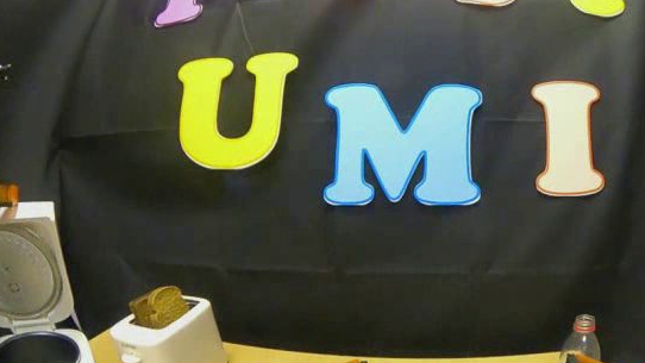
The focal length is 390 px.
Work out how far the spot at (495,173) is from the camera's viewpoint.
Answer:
0.786 meters.
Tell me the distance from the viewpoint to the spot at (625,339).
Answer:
0.602 meters.
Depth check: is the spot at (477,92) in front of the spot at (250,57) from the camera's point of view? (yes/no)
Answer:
Yes.
